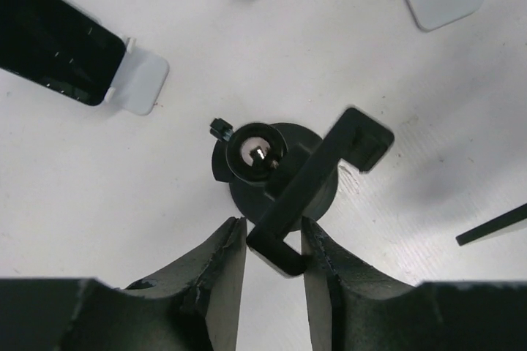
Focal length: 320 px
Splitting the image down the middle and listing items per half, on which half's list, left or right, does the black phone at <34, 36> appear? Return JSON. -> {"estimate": "left"}
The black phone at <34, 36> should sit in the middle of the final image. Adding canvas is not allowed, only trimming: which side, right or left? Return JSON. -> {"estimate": "right"}
